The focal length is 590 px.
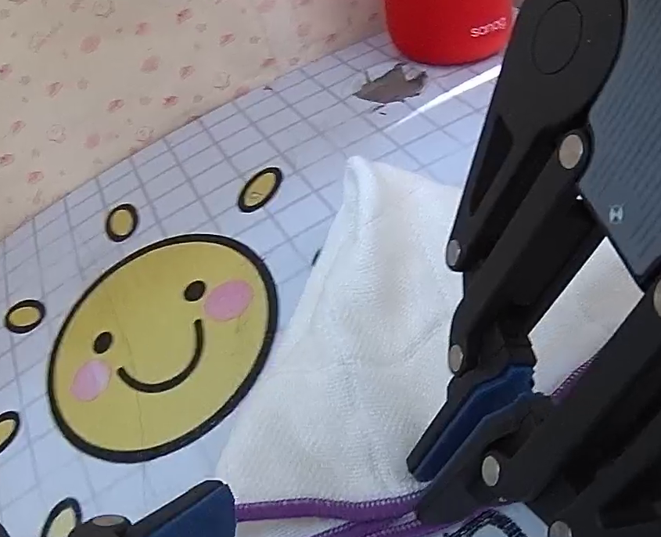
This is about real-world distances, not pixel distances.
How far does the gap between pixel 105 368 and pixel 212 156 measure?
139 millimetres

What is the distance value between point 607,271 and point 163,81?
27.3 cm

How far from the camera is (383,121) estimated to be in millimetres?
310

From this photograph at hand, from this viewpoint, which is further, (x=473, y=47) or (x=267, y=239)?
(x=473, y=47)

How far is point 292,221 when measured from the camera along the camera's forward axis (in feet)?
0.895

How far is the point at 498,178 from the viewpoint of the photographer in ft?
0.419

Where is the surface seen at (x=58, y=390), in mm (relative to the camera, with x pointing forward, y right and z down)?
(240, -125, 50)

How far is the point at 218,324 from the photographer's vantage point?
0.242 meters

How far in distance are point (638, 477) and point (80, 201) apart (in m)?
0.336

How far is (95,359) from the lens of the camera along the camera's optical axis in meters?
0.247

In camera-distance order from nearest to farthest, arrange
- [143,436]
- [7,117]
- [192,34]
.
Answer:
[143,436] < [7,117] < [192,34]

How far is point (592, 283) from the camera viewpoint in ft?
0.660

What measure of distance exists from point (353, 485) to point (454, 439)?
1.74 inches

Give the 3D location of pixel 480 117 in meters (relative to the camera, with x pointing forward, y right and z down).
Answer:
(0.295, 0.077, -0.082)

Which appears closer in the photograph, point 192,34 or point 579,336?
point 579,336

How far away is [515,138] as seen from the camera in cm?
12.3

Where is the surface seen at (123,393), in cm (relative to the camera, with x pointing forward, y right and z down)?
(23.0, -8.8, 4.9)

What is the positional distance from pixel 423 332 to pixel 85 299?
0.173 meters

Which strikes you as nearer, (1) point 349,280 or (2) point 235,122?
(1) point 349,280

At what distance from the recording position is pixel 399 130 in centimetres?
30.1

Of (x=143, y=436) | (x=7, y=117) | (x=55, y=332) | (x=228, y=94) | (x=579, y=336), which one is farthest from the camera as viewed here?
(x=228, y=94)

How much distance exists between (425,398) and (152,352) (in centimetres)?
12.1

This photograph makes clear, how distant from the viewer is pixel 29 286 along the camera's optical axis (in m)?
0.295
